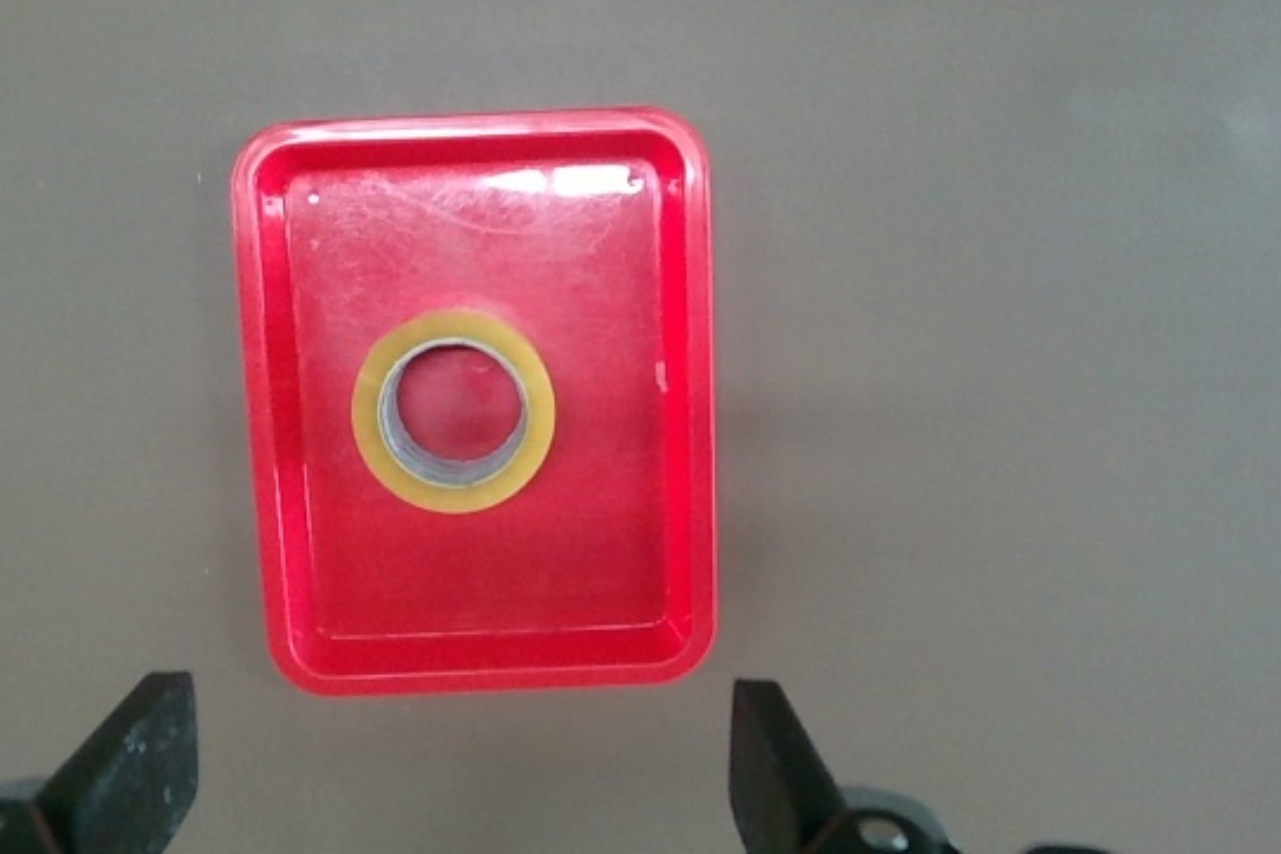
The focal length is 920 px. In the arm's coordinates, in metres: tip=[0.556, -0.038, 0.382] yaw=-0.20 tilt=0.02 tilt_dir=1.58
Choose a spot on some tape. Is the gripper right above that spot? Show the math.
Tape: pixel (439, 484)
Where the gripper would land: (511, 409)
Gap right in the picture ≈ -0.039 m
Gap up in the picture ≈ -0.035 m
Picture right, in the arm's axes = (cos(yaw), sin(yaw)) = (cos(-0.20), sin(-0.20)) = (0.980, -0.199)
Picture up, in the arm's axes = (-sin(yaw), cos(yaw)) = (0.199, 0.980)
Move = gap right · picture right + gap up · picture up = -0.039 · (0.980, -0.199) + (-0.035) · (0.199, 0.980) = (-0.045, -0.027) m
Target = tip + move = (0.556, -0.038) + (-0.045, -0.027) = (0.511, -0.065) m
Distance to move = √((-0.045)² + (-0.027)²) = 0.052 m
Lined up (within 0.02 m)? 0.052 ≥ 0.02, so no
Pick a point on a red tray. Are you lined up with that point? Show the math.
Red tray: pixel (475, 293)
Where the gripper would land: (511, 409)
Gap right in the picture ≈ -0.020 m
Gap up in the picture ≈ 0.069 m
Picture right, in the arm's axes = (cos(yaw), sin(yaw)) = (cos(-0.20), sin(-0.20)) = (0.980, -0.199)
Picture up, in the arm's axes = (-sin(yaw), cos(yaw)) = (0.199, 0.980)
Move = gap right · picture right + gap up · picture up = -0.020 · (0.980, -0.199) + 0.069 · (0.199, 0.980) = (-0.006, 0.072) m
Target = tip + move = (0.556, -0.038) + (-0.006, 0.072) = (0.550, 0.034) m
Distance to move = √((-0.006)² + 0.072²) = 0.072 m
Lined up (within 0.02 m)? 0.072 ≥ 0.02, so no
